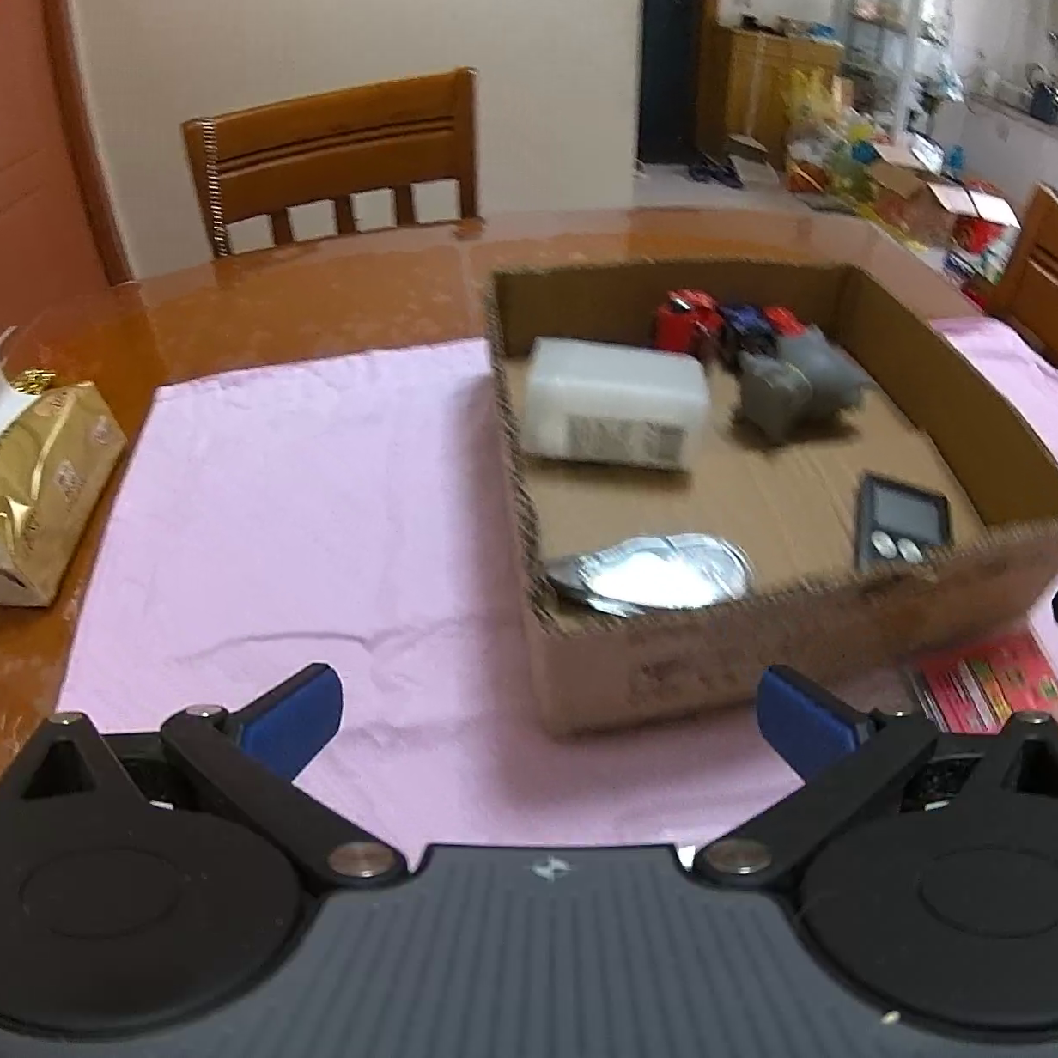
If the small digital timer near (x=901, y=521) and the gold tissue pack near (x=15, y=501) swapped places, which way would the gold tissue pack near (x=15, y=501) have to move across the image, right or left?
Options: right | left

right

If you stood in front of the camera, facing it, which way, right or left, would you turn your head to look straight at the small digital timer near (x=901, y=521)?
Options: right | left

left

